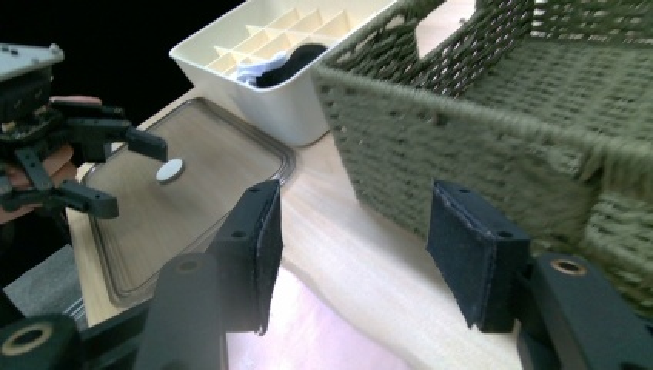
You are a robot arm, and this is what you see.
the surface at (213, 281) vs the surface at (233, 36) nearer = The surface at (213, 281)
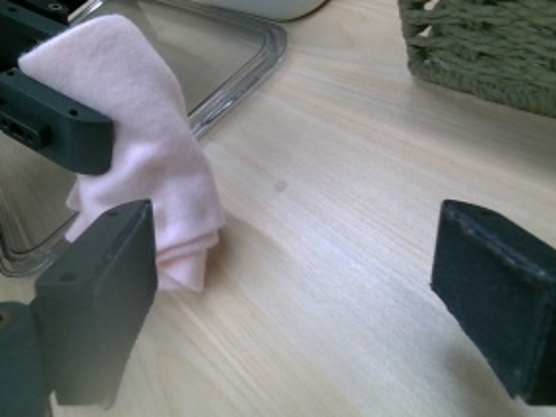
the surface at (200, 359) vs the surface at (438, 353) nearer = The surface at (438, 353)
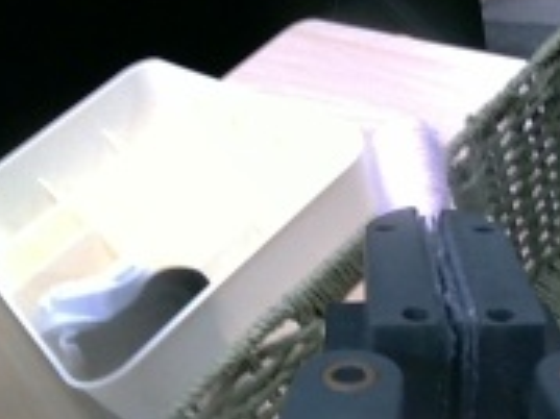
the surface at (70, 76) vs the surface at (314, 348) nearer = The surface at (314, 348)
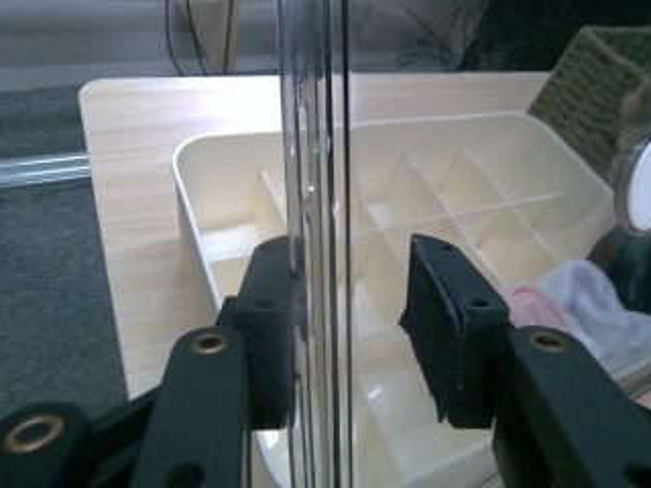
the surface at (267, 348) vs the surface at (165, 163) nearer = The surface at (267, 348)
